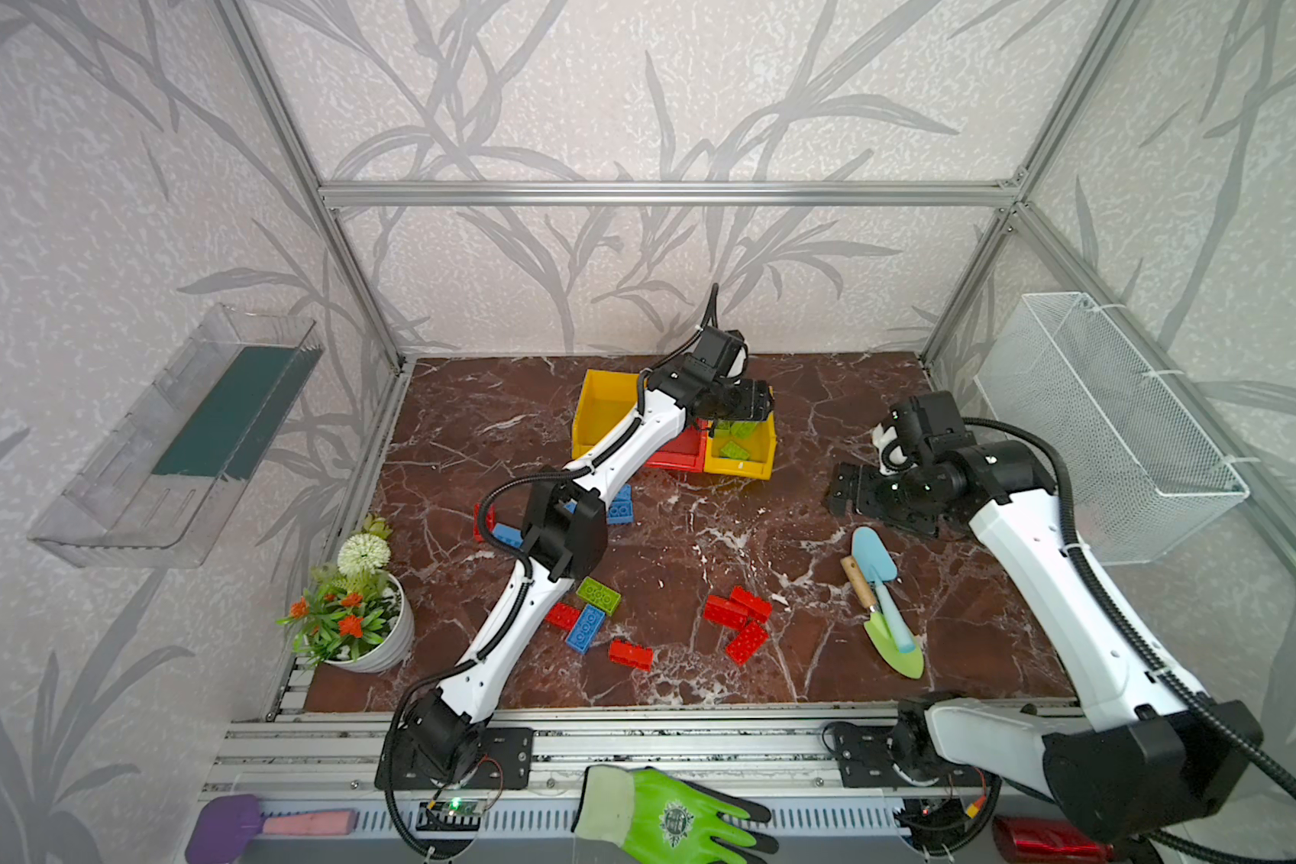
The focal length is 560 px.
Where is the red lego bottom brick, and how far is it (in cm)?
(621, 651), 81.4 cm
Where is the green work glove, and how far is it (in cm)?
(654, 817), 70.0 cm
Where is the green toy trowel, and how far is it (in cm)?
(877, 625), 85.9 cm
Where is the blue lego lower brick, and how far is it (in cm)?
(585, 630), 84.5 cm
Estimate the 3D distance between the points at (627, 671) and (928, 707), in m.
0.394
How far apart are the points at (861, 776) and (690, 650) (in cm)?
26.7
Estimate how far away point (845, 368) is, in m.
1.212
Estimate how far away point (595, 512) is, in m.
0.623
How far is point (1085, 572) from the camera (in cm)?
44.8
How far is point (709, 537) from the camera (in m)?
0.962
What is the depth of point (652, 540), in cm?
95.9
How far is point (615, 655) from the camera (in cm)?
81.5
